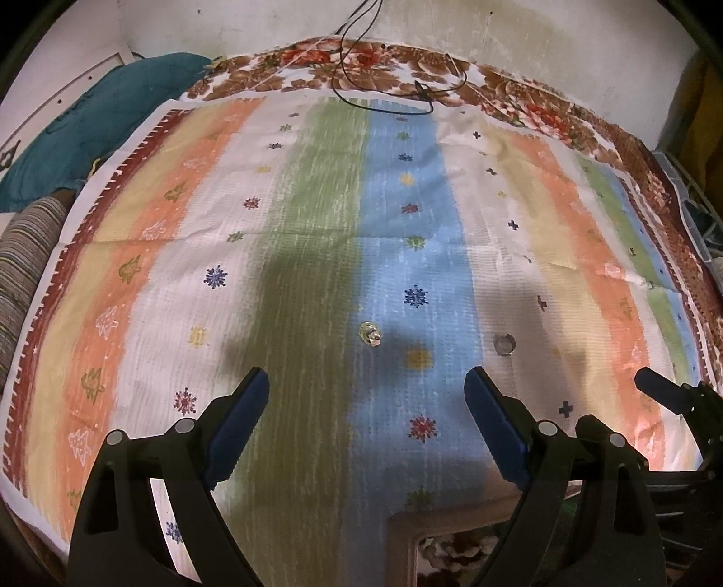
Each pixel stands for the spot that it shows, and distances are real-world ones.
| d(pixel (x=591, y=389), pixel (x=431, y=272)) | 0.22 m |
| the striped cloth located at (x=316, y=252) z distance from camera | 0.26 m |
